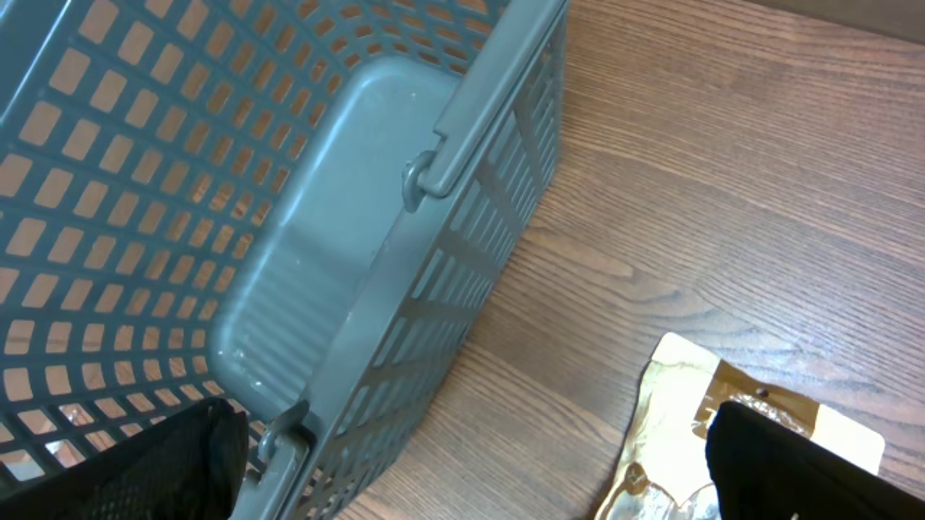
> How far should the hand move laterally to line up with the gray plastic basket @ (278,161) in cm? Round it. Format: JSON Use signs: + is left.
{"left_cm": 18}
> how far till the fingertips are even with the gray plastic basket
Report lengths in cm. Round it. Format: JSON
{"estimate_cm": 36}
